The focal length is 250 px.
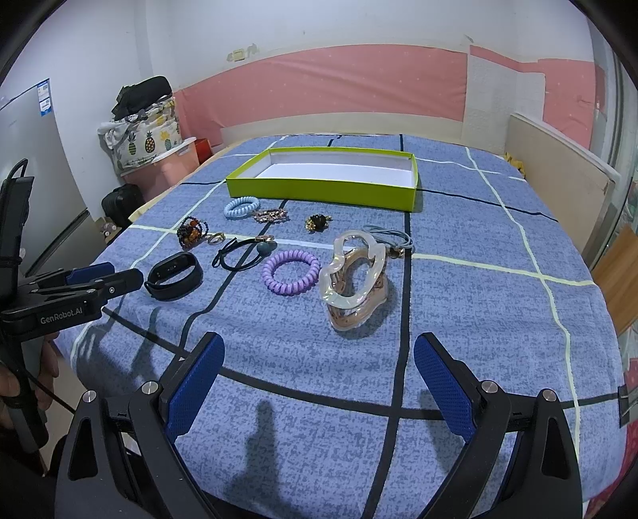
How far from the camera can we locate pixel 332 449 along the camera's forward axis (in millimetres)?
111

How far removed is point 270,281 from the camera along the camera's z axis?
212 millimetres

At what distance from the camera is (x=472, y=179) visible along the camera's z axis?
14.40 inches

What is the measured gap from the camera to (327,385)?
144 millimetres

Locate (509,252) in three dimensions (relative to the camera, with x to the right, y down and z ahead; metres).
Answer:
(0.223, -0.019, 0.222)

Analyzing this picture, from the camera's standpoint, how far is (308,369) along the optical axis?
15.2 centimetres

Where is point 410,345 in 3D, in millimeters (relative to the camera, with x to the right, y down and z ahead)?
(64, 54, 156)

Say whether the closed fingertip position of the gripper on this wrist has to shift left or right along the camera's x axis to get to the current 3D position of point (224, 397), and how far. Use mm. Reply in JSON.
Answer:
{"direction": "left", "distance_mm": 63}

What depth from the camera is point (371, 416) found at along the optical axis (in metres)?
0.125

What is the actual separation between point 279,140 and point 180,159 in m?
1.089

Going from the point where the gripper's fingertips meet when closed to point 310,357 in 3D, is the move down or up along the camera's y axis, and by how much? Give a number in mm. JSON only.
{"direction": "down", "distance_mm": 22}

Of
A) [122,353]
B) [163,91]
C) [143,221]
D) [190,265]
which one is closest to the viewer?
[122,353]

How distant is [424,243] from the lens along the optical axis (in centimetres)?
24.3

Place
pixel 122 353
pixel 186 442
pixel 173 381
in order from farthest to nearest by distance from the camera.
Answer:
pixel 122 353 → pixel 186 442 → pixel 173 381

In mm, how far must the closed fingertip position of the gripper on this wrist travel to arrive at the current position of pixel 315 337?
42

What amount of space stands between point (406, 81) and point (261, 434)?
1.600 meters

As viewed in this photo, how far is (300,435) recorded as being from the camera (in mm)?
119

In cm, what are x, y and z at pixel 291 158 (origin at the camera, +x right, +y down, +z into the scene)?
(-5.1, -21.0, 43.8)

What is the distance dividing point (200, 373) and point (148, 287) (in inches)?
7.23

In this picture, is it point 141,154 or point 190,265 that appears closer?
point 190,265

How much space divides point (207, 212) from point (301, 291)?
0.224 m

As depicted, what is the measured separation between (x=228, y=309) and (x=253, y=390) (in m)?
0.080

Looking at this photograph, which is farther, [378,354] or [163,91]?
[163,91]

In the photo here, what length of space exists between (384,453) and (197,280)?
0.218 meters

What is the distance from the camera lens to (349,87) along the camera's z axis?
3.896 ft

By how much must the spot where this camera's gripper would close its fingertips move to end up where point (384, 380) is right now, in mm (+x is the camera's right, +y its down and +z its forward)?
(42, 36, 14)

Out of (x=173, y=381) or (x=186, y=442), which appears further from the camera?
(x=186, y=442)
